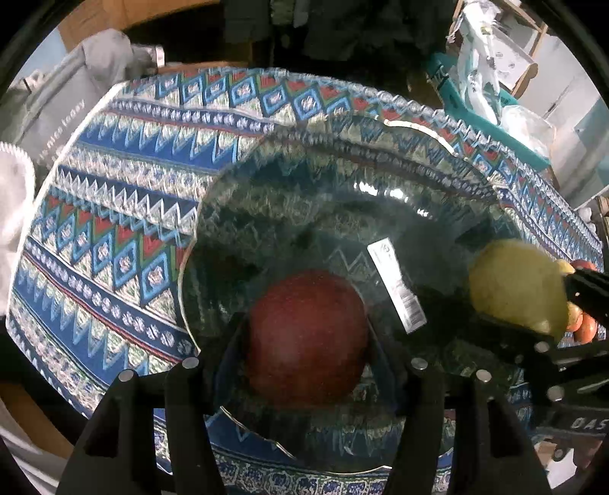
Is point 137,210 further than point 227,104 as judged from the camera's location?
No

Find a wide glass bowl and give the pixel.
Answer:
(343,198)

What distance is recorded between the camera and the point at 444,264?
0.171 meters

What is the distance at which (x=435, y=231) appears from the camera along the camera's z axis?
0.176m

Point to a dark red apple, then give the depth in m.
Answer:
(306,337), 0.085 m

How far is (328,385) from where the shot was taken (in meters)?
0.082

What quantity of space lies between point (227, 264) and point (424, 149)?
183mm

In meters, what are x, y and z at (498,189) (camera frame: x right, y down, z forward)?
(0.218, -0.076, 0.183)

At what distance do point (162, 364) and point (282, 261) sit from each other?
0.393ft

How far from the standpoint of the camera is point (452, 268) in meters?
0.168

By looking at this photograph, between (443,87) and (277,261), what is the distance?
48.6 cm

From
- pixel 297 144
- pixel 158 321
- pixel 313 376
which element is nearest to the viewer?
pixel 313 376

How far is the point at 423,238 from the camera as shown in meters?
0.178

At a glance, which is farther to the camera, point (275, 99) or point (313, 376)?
point (275, 99)

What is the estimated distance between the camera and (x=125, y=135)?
181 millimetres

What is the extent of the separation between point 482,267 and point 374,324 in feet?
0.230

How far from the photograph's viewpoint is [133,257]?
16.0 centimetres

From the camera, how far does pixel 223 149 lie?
195 mm

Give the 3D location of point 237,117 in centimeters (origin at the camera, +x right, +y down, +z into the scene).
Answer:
(-6.6, -14.1, 19.9)

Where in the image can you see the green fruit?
(518, 284)
